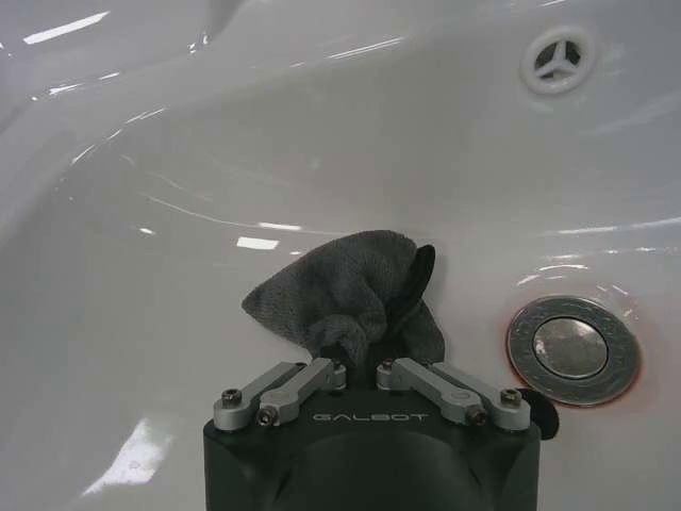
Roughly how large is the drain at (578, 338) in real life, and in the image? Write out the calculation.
Real size ≈ 5.5 cm
Edges: (550, 396), (596, 304)
Apparent size = √((596 − 550)² + (396 − 304)²) = 103 px
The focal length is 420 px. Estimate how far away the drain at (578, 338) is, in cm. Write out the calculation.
Depth = focal length × real size ÷ apparent size = 420 × 5.5 ÷ 103 = 22.4 cm
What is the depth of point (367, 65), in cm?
20.6
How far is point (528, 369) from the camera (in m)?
0.220
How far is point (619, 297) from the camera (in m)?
0.218
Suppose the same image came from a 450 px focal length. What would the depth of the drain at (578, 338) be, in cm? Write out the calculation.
Depth = focal length × real size ÷ apparent size = 450 × 5.5 ÷ 103 = 24.0 cm
